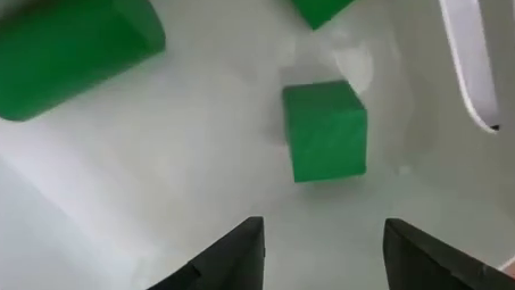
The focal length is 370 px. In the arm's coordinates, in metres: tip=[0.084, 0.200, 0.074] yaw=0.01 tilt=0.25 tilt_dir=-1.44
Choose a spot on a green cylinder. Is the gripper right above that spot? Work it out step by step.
Green cylinder: at (79, 39)
Where the gripper would land: (316, 150)
Error right in the picture ≈ -0.078 m
Error up in the picture ≈ 0.045 m
Picture right, in the arm's axes = (cos(yaw), sin(yaw)) = (cos(0.01), sin(0.01)) = (1.000, 0.010)
Picture up, in the arm's axes = (-sin(yaw), cos(yaw)) = (-0.010, 1.000)
Move = error right × picture right + error up × picture up = -0.078 × (1.000, 0.010) + 0.045 × (-0.010, 1.000) = (-0.078, 0.044) m
New position = tip + move = (0.084, 0.200) + (-0.078, 0.044) = (0.006, 0.244) m
Length of the move = √((-0.078)² + 0.044²) = 0.090 m
Lined up (within 0.02 m)? 0.090 ≥ 0.02, so no
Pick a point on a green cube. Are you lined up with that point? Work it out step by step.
Green cube: at (325, 113)
Where the gripper would land: (316, 150)
Error right in the picture ≈ 0.003 m
Error up in the picture ≈ 0.014 m
Picture right, in the arm's axes = (cos(yaw), sin(yaw)) = (cos(0.01), sin(0.01)) = (1.000, 0.010)
Picture up, in the arm's axes = (-sin(yaw), cos(yaw)) = (-0.010, 1.000)
Move = error right × picture right + error up × picture up = 0.003 × (1.000, 0.010) + 0.014 × (-0.010, 1.000) = (0.003, 0.014) m
New position = tip + move = (0.084, 0.200) + (0.003, 0.014) = (0.087, 0.214) m
Length of the move = √(0.003² + 0.014²) = 0.014 m
Lined up (within 0.02 m)? 0.014 < 0.02, so yes
